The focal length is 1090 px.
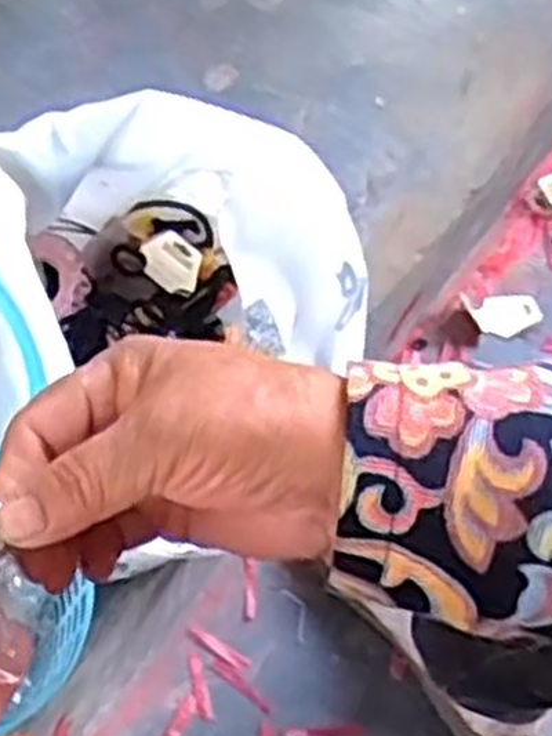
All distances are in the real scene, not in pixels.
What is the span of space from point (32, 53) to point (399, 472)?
2.124ft

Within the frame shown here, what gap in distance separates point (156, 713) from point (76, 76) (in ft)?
1.588

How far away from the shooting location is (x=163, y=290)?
2.288 feet

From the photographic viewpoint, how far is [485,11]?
99.7cm

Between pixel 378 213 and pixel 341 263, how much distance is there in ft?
0.750

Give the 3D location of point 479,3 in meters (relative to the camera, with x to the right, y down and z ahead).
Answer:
(0.178, -0.324, 0.998)

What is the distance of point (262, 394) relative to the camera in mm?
322

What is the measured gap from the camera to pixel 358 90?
2.974 feet

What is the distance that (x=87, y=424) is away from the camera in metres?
0.336

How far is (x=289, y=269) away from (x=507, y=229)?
505 mm

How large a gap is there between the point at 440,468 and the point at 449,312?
2.376 feet

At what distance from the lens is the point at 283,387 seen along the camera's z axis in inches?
12.80

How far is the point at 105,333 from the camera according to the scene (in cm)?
65.1

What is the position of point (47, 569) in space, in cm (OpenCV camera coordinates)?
(-7.0, 6.2, 33.0)

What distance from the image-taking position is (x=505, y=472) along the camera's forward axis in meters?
0.321

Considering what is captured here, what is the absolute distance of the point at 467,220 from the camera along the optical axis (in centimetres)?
87.0

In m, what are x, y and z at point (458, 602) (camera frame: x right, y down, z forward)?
(0.053, 0.069, 0.333)
